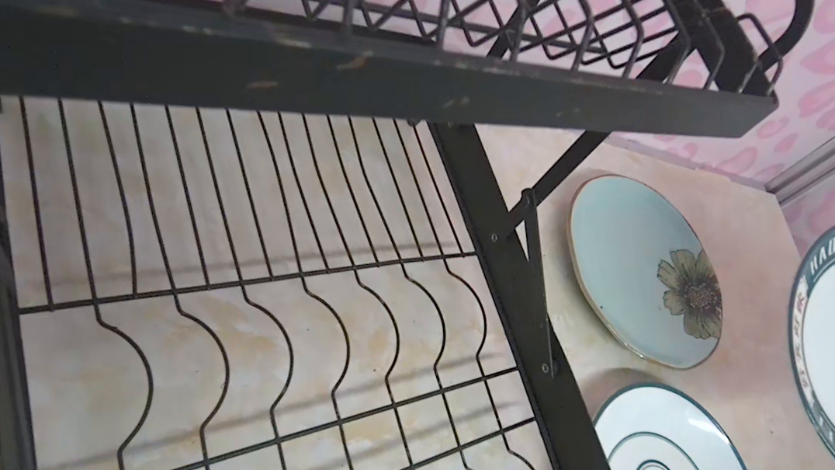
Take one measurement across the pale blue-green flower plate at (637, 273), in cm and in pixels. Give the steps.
True size ≈ 20.4 cm
Edge pixels: (585, 183), (703, 361)
Size in the image = √((703 − 585)² + (361 − 183)²) = 214 px
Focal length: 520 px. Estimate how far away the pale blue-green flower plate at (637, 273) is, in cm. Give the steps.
Distance from the camera = focal length × true size / size in the image = 520 × 20.4 / 214 = 49.6 cm
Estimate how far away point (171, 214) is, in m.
0.31
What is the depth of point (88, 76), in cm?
8.6
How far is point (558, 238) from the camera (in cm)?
49.5
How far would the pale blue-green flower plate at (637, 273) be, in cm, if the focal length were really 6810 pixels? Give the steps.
Distance from the camera = focal length × true size / size in the image = 6810 × 20.4 / 214 = 649.2 cm
